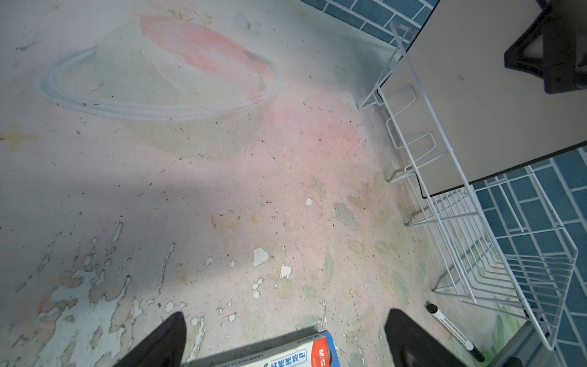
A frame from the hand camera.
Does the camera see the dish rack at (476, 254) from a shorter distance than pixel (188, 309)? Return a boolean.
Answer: false
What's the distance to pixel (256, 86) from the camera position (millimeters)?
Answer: 305 millimeters
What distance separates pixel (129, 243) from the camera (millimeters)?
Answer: 185 millimeters
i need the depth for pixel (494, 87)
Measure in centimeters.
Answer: 25.6 centimeters
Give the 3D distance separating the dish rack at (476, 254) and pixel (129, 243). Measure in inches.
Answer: 24.7 inches
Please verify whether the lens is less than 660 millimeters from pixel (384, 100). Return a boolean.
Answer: true
